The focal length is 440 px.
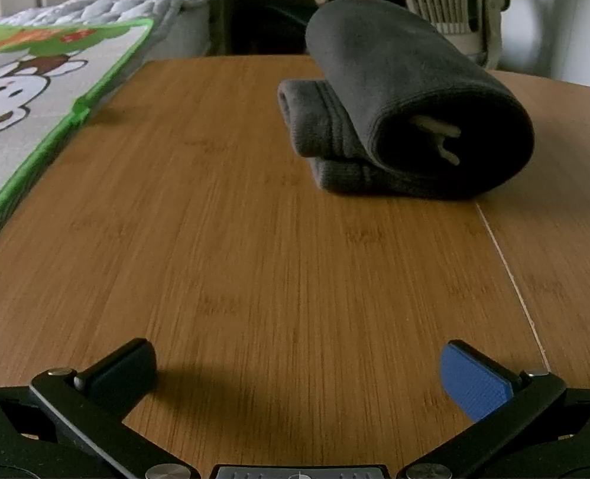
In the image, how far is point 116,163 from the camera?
26.7cm

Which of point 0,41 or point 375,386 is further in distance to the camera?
point 0,41

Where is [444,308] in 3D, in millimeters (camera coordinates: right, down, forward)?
(62, 29, 175)

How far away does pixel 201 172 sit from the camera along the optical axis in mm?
256

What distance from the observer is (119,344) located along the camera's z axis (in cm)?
16.1

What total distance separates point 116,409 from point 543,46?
1337 millimetres

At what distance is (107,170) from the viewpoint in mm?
261

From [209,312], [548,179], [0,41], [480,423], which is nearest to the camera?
[480,423]

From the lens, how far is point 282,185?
0.802 feet

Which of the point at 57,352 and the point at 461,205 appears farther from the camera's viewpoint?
the point at 461,205

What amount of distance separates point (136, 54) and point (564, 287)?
1.543 ft

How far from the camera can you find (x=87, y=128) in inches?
12.21

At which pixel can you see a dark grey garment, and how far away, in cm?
[409,110], 18.9 cm

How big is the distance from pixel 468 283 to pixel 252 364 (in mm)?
101

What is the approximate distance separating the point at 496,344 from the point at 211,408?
4.39 inches

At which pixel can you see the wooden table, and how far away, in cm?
(273, 263), 19.7 cm

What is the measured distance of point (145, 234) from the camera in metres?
0.21

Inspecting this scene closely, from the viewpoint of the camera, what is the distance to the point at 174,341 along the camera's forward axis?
16.3 cm

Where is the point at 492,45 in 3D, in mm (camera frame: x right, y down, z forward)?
(476, -471, 921)
